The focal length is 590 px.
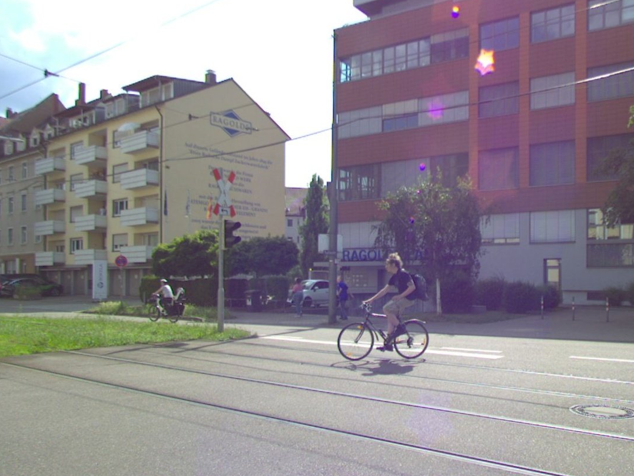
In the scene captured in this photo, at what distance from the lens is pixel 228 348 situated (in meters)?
13.2

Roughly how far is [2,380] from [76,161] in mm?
48430

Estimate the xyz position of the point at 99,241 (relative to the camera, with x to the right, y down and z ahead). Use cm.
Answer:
(-1920, 43, 5564)

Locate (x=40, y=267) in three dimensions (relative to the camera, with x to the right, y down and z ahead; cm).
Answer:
(-2541, 280, 5862)

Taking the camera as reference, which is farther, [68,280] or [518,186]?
[68,280]

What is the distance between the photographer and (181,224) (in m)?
47.5

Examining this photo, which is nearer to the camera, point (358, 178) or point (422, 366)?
point (422, 366)

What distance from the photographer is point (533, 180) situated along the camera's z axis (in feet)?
120

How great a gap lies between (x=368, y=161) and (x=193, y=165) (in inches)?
560

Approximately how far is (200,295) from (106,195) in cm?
2401

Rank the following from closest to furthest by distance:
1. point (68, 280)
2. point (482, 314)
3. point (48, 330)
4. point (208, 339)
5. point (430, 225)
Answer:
point (208, 339) < point (48, 330) < point (430, 225) < point (482, 314) < point (68, 280)

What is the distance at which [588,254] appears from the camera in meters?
34.3

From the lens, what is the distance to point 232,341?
1494 cm

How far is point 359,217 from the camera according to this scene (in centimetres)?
4461

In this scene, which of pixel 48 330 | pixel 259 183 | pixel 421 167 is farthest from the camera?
pixel 259 183

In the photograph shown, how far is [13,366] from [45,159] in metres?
54.9

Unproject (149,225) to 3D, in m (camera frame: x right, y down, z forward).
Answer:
(-12.47, -0.84, 46.54)

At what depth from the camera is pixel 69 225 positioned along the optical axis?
57471 mm

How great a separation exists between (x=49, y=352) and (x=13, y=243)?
5896 cm

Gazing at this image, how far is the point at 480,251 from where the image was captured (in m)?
21.9

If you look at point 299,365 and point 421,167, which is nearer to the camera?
point 299,365

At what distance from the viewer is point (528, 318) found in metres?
24.6

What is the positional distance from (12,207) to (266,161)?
30668mm
